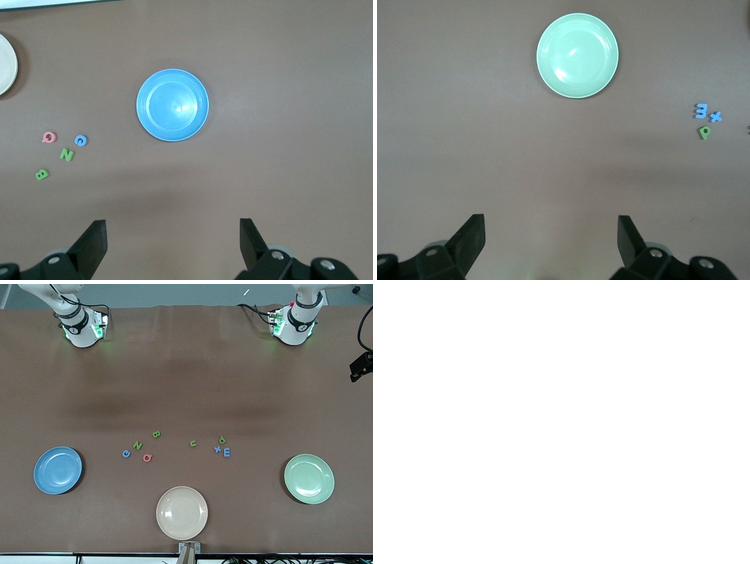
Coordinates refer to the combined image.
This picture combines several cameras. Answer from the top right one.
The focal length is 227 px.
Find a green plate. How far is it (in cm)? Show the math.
Position in the image: (578, 55)
Opposite edges: (577, 13), (577, 98)
Apparent span = 98 - 13 = 85 px
Physical span ≈ 20.1 cm
Depth = focal length · physical span / apparent span = 227 · 20.1 / 85 = 53.7 cm
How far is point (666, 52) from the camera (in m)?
0.558
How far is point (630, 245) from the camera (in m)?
0.120
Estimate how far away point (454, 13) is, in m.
0.575
